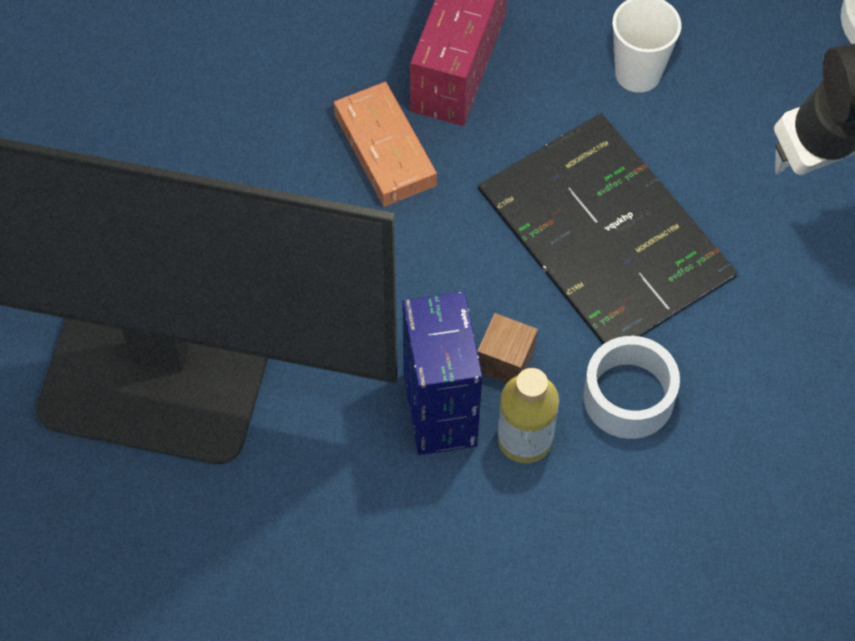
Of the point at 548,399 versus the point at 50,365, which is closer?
the point at 548,399

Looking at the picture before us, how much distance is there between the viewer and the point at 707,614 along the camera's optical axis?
1.93 meters

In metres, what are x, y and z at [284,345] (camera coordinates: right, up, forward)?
(-0.140, -0.025, 1.899)

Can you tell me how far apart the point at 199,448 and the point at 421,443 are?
22.8 cm

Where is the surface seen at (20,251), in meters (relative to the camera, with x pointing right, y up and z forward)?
(-0.385, 0.065, 1.841)

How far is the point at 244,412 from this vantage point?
6.599ft

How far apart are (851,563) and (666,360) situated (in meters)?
0.28

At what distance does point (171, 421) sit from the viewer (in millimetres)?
2006

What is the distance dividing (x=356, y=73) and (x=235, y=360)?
1.275 feet

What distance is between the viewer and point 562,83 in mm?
2213

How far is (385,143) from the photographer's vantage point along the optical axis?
214.1 centimetres

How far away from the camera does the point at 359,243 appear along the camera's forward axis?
1.68 meters

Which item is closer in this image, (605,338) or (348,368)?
(348,368)

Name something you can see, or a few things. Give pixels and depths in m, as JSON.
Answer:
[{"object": "monitor", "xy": [183, 289], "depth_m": 1.837}, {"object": "cup", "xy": [644, 42], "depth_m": 2.209}]

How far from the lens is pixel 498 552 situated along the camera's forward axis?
1.95 m

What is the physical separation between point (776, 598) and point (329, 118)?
28.64 inches

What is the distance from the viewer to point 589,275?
82.17 inches

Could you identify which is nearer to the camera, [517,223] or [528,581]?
[528,581]
